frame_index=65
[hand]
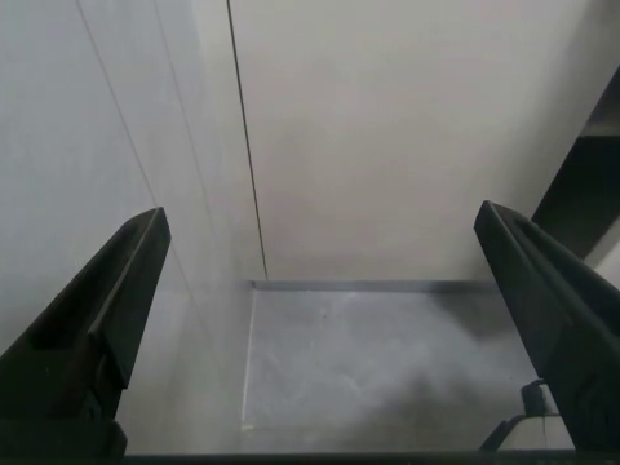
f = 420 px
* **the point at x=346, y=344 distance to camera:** 75.5 cm
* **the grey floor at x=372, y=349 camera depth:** 75.2 cm
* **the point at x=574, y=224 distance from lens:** 63.4 cm
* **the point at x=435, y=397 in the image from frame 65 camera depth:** 70.0 cm
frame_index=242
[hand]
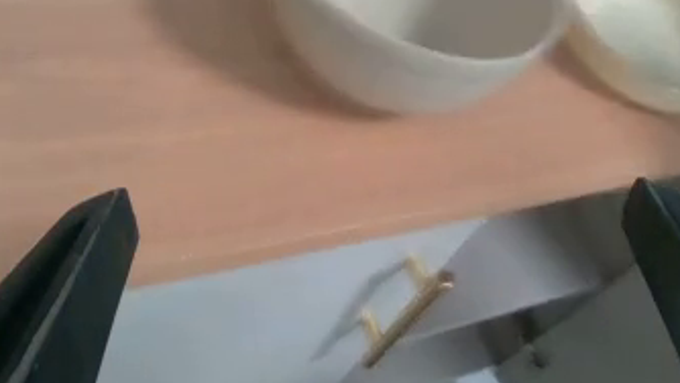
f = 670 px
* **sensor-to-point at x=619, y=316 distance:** 80.4 cm
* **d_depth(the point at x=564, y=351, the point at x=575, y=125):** 56.6 cm
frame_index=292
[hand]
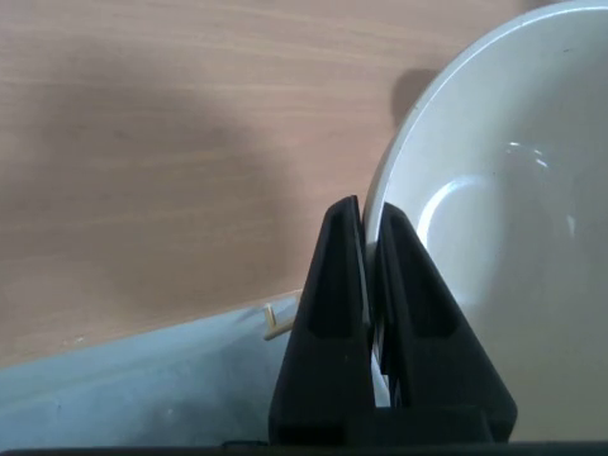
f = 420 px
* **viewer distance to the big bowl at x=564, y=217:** 15.2 cm
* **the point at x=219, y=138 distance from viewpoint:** 22.7 cm
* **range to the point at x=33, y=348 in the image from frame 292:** 15.7 cm
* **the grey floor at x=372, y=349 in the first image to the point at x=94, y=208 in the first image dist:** 62.0 cm
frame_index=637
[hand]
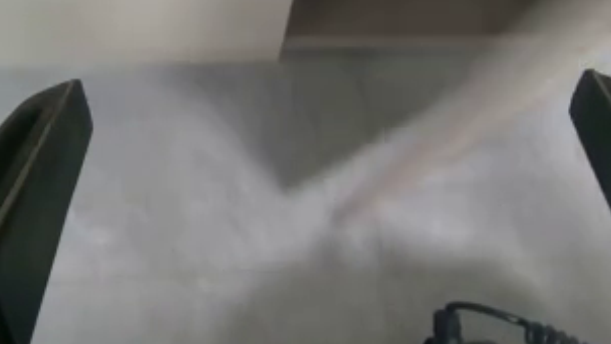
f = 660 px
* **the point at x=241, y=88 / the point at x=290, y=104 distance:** 6.3 cm
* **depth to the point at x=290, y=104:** 81.1 cm
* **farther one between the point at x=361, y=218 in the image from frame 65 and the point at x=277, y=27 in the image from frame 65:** The point at x=361, y=218 in the image from frame 65
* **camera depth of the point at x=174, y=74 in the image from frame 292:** 23.3 cm
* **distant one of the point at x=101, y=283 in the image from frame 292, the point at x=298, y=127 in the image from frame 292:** The point at x=298, y=127 in the image from frame 292
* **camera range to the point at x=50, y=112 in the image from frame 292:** 19.6 cm
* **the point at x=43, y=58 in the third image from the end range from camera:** 24.2 cm
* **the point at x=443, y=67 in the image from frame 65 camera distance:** 43.1 cm
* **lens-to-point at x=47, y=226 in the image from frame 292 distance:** 17.5 cm
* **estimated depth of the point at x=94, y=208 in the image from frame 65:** 21.9 cm
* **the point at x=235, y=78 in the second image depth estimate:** 26.7 cm
